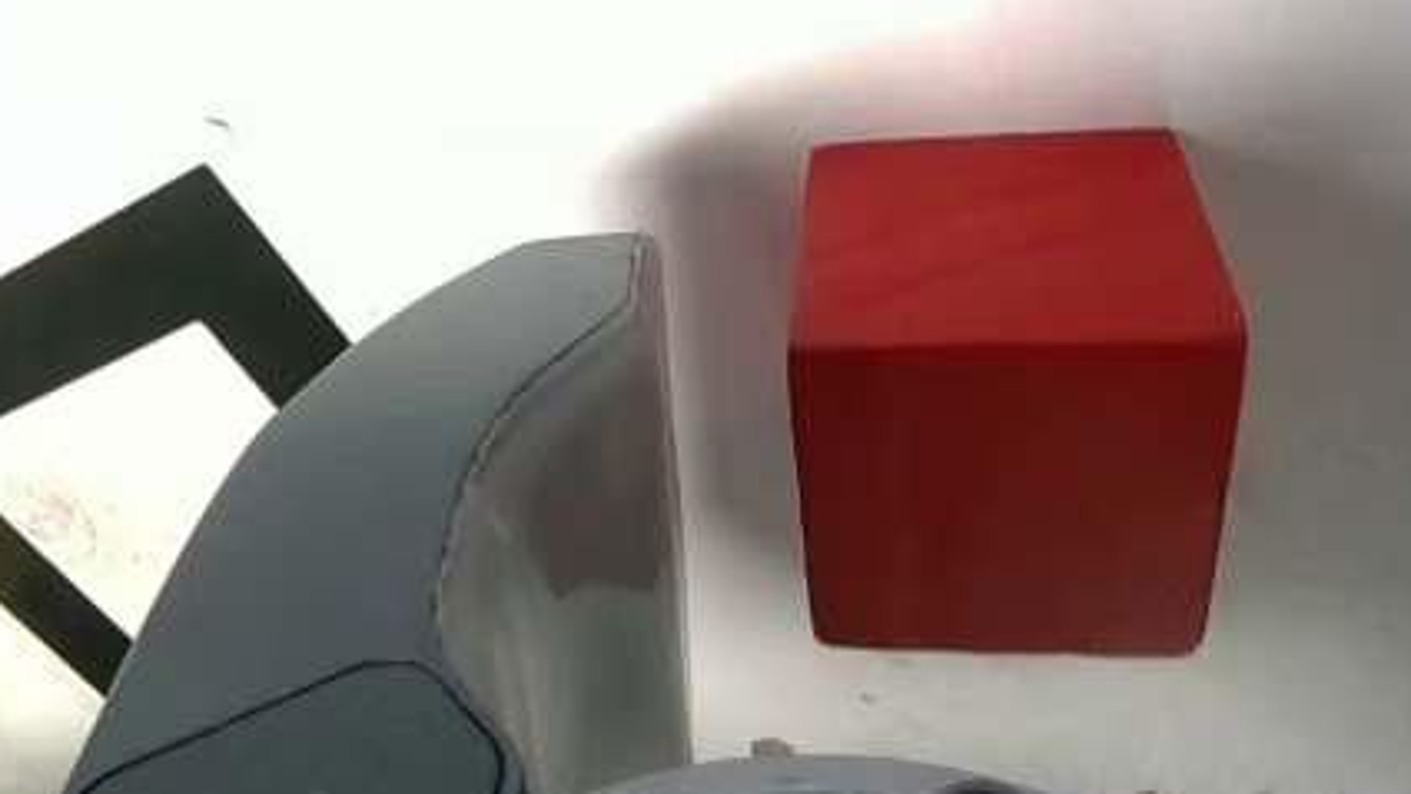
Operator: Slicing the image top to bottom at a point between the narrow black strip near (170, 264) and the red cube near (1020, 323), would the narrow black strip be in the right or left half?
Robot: left
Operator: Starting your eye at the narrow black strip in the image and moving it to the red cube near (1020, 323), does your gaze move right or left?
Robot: right
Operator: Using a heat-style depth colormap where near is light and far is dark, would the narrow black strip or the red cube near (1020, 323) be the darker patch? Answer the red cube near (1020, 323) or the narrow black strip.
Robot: the narrow black strip
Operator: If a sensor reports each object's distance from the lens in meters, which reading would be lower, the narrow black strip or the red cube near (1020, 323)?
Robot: the red cube
